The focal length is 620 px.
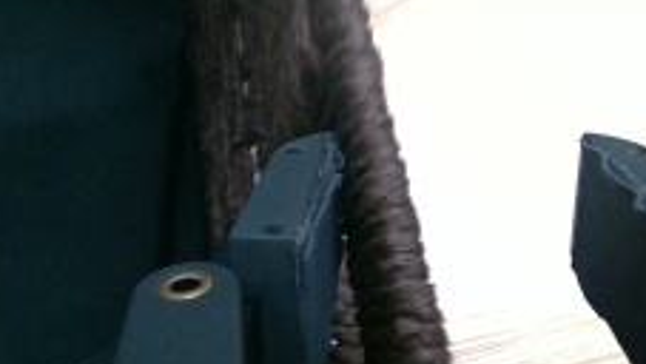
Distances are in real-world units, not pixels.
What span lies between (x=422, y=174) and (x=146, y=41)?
0.11 metres

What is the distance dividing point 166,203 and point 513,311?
0.416 ft

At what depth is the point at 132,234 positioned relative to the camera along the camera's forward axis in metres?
0.22

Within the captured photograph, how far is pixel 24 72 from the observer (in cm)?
22.3

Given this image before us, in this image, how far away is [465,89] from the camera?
0.24m

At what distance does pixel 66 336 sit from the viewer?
0.673 ft

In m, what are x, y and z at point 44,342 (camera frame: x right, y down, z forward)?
(-0.086, 0.050, 0.204)

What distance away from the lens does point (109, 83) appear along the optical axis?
0.741 feet

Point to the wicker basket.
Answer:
[362,186]

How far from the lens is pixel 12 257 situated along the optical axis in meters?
0.21

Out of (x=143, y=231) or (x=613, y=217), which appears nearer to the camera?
(x=613, y=217)

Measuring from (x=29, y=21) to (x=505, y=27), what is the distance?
179 mm

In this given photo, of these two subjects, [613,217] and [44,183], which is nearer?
[613,217]

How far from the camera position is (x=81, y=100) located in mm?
223

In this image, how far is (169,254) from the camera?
0.716 ft

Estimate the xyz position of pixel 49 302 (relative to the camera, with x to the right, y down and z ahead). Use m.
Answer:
(-0.085, 0.038, 0.207)

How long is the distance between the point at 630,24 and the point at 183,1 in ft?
0.62
